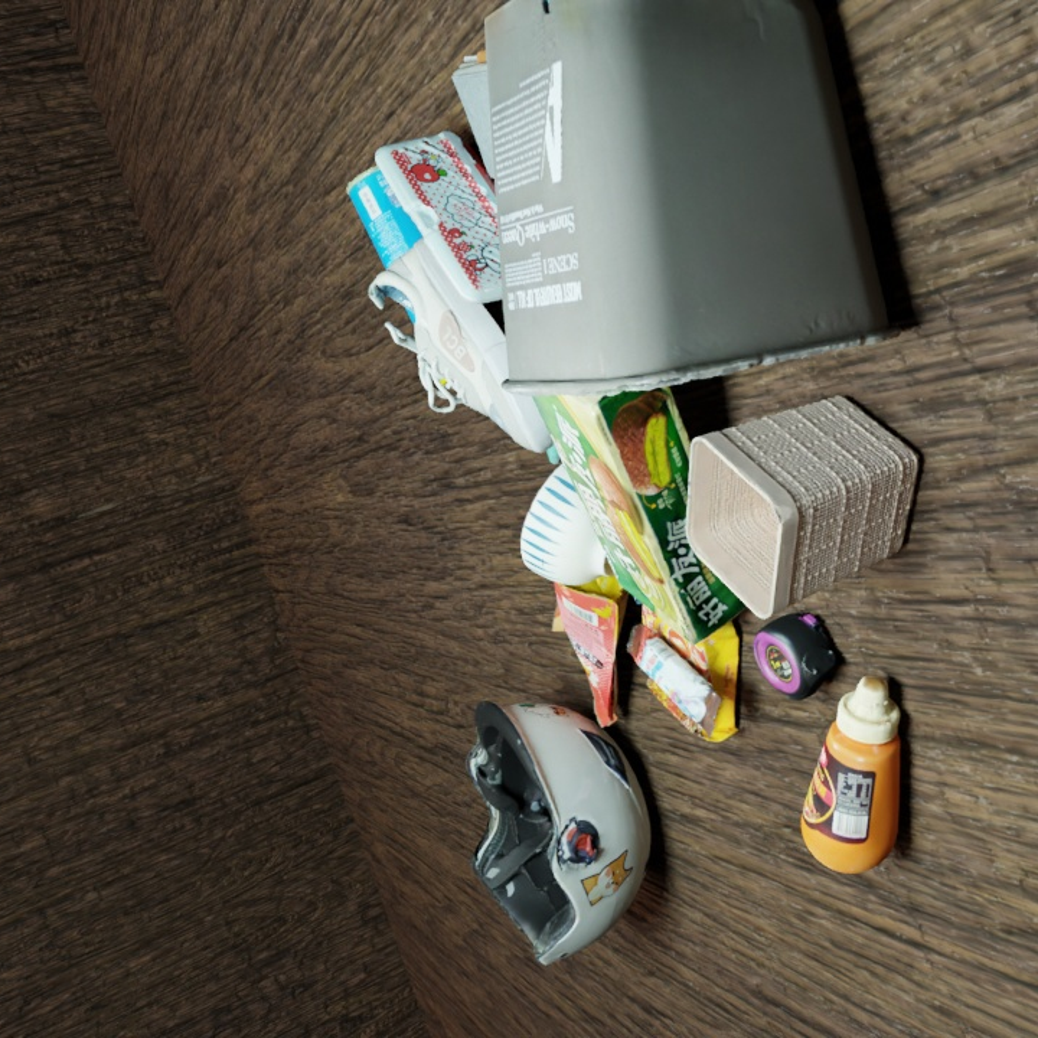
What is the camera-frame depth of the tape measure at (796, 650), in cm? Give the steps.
Edge pixels: (774, 619), (814, 690)
Real size across the view ~ 5.9 cm
Size in the image = sqrt((814 - 774)**2 + (690 - 619)**2) = 81 px
Focal length ~ 1320 px
Distance from the camera = focal length * real size / size in the image = 1320 * 5.9 / 81 = 96.1 cm
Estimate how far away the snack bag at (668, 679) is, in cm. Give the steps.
Edge pixels: (631, 635), (714, 722)
Real size across the view ~ 9.7 cm
Size in the image = sqrt((714 - 631)**2 + (722 - 635)**2) = 120 px
Distance from the camera = focal length * real size / size in the image = 1320 * 9.7 / 120 = 106.7 cm
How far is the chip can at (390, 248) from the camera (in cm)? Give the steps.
Edge pixels: (353, 179), (418, 322)
Real size across the view ~ 15.2 cm
Size in the image = sqrt((418 - 353)**2 + (322 - 179)**2) = 157 px
Distance from the camera = focal length * real size / size in the image = 1320 * 15.2 / 157 = 127.8 cm
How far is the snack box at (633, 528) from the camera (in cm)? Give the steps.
Edge pixels: (602, 396), (702, 638)
Real size across the view ~ 19.5 cm
Size in the image = sqrt((702 - 602)**2 + (638 - 396)**2) = 262 px
Distance from the camera = focal length * real size / size in the image = 1320 * 19.5 / 262 = 98.2 cm
